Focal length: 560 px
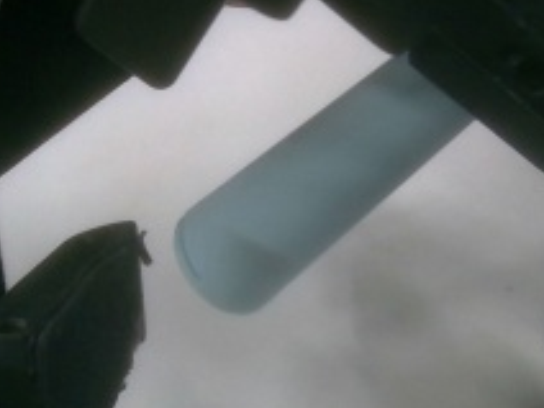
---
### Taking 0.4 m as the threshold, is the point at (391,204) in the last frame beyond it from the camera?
no

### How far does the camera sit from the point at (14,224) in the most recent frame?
about 0.321 m

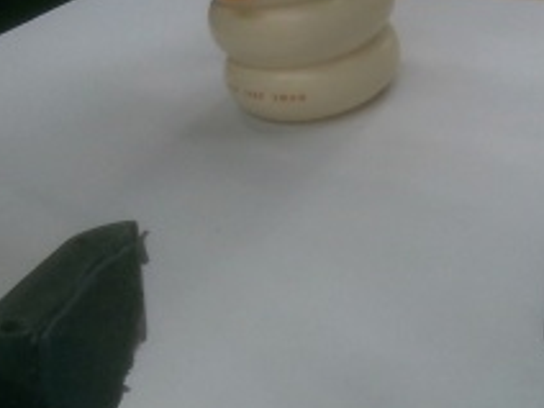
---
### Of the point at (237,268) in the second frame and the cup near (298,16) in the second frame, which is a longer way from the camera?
the cup near (298,16) in the second frame

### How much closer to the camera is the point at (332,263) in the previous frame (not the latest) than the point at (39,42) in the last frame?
0.330 m

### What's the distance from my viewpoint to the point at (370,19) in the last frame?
about 0.283 m

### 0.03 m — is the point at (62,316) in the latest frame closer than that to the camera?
no

